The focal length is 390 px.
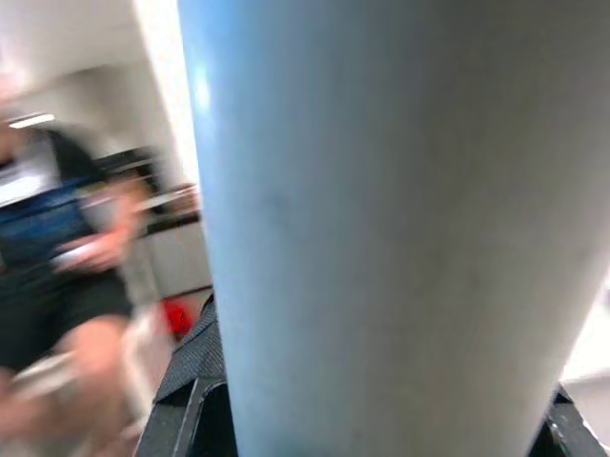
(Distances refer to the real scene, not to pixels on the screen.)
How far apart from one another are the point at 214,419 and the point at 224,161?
0.136 feet

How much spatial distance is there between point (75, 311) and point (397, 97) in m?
1.062

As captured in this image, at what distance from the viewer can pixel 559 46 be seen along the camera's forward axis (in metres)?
0.038

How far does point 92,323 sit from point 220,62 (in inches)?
39.89

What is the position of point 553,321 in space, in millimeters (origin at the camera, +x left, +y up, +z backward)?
(-33, -13, -51)

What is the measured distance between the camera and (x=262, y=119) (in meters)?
0.045

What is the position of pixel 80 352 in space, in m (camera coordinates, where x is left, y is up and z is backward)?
(0.500, -0.292, -0.867)

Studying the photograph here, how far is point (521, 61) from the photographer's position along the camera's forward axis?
38 millimetres

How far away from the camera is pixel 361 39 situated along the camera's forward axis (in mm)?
38

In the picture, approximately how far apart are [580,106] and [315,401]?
1.98 inches

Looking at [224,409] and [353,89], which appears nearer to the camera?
[353,89]

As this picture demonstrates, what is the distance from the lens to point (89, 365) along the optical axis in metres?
0.859

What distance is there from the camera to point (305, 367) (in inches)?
2.17

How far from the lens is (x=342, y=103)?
4.1cm

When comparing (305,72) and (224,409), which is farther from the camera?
(224,409)

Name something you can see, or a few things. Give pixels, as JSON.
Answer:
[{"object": "person", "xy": [68, 248]}]

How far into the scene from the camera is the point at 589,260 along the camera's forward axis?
48 mm
